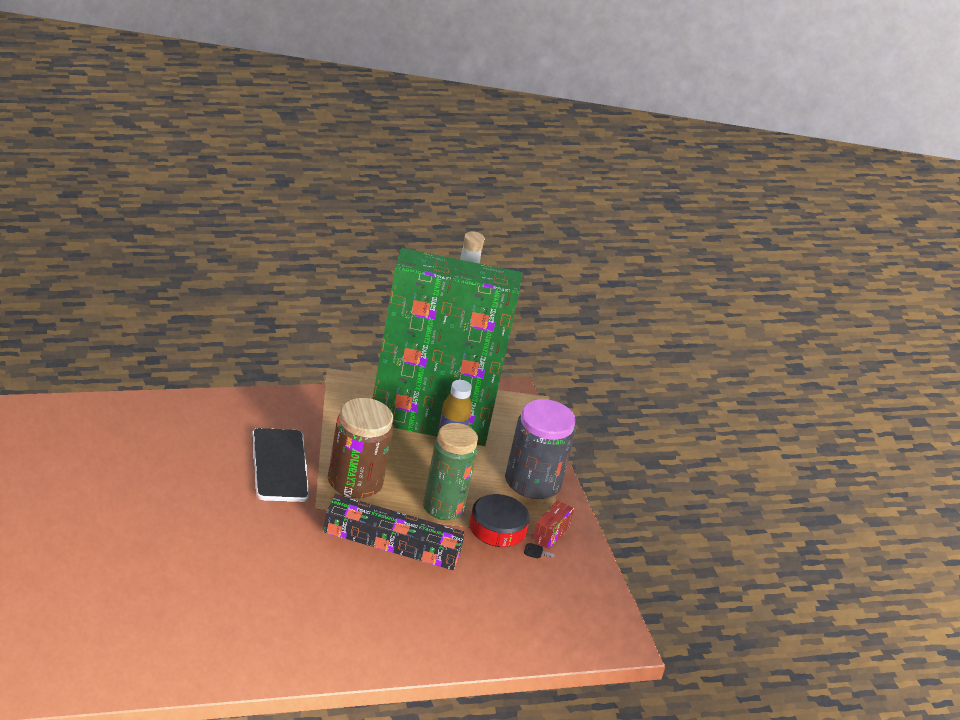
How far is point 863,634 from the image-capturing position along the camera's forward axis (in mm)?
3794

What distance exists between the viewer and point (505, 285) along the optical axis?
2905 millimetres

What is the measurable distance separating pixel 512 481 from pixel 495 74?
2.48 m

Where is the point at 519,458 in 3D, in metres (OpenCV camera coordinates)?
(0.059, 0.147, 2.949)

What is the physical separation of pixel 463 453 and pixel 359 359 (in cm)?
141.6

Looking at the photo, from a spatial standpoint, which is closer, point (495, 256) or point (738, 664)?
point (738, 664)

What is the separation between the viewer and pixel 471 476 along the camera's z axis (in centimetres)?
288.5

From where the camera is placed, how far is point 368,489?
114.34 inches

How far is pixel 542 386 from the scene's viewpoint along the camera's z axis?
425.7cm

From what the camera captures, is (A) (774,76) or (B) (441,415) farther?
(A) (774,76)

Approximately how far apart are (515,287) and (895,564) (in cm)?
142.4

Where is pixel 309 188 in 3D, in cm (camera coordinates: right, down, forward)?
(-40.7, -41.0, 473.5)

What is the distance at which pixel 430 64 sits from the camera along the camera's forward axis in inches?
206.89

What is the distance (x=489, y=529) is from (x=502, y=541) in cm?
2.8

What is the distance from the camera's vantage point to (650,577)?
150.44 inches

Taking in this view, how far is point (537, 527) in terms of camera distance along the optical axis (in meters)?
2.89

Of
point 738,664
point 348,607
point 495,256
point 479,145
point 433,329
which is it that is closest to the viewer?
point 348,607

